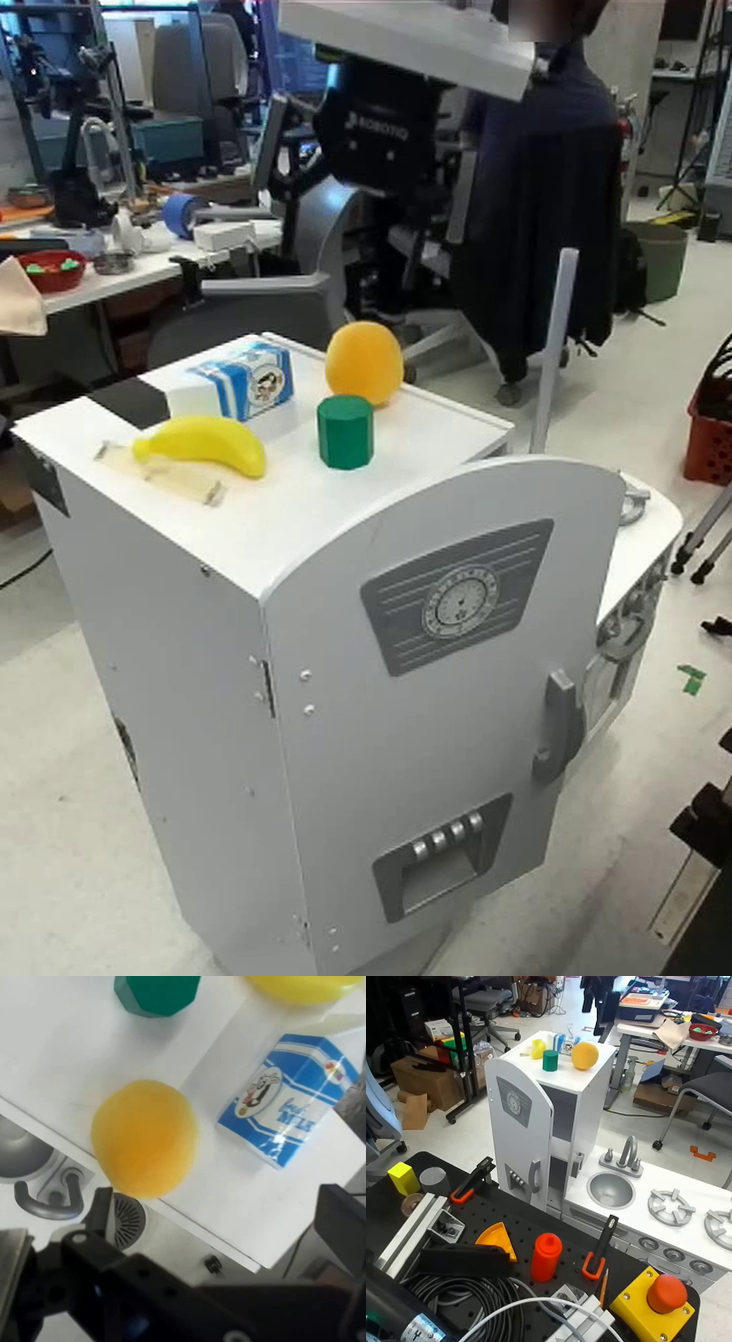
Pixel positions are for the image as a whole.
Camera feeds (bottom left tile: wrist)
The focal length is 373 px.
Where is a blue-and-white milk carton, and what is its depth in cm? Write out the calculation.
Pixel: (289, 1100)
Edges: (247, 1145), (354, 1015)
Span in the image = √((354 - 247)² + (1145 - 1015)²) = 168 px
Physical span ≈ 10.9 cm
Distance from the camera = focal length × physical span / span in the image = 373 × 10.9 / 168 = 24.2 cm
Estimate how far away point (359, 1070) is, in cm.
23.1
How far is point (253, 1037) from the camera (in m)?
0.25
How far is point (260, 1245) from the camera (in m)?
0.31
